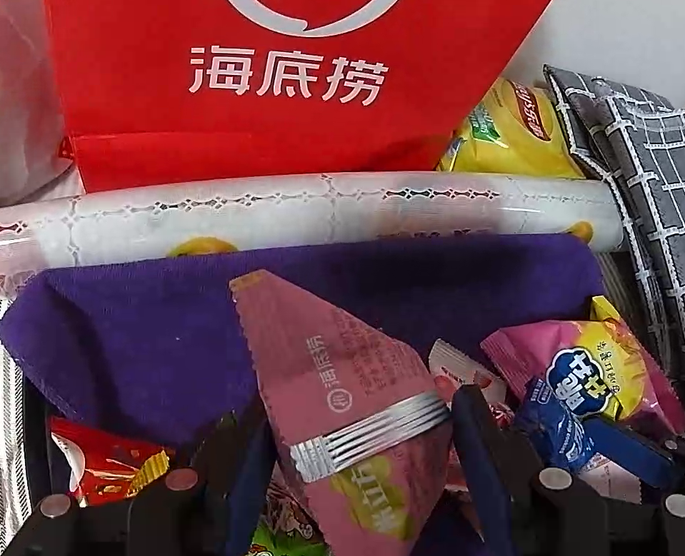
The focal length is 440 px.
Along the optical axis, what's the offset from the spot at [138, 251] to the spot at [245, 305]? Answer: Approx. -6.9 cm.
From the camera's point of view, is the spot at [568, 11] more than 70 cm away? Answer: Nope.
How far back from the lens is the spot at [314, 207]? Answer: Approx. 20.5 cm.
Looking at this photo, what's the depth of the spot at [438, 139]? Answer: Approx. 25.0 cm.
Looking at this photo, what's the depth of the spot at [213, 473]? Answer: Approx. 7.9 cm.
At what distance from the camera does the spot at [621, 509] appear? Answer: Approx. 6.5 cm.
